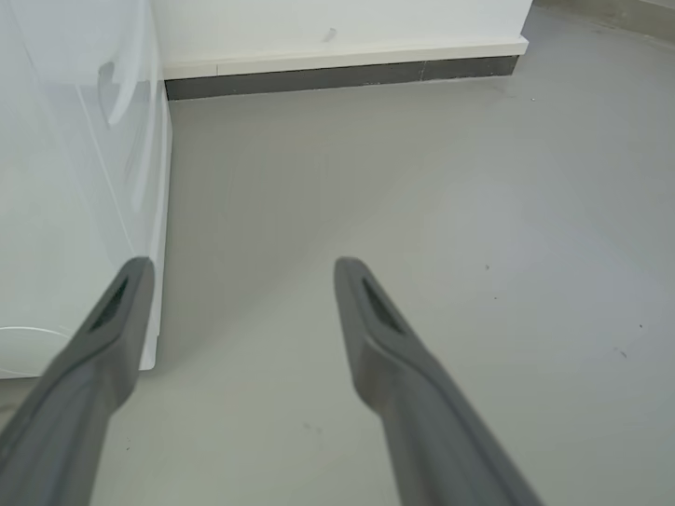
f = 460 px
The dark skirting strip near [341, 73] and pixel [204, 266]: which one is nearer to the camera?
Pixel [204, 266].
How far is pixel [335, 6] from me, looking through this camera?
31.2 inches.
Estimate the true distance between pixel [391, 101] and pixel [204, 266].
19.9 inches.
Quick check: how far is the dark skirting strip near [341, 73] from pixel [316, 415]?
25.5 inches.
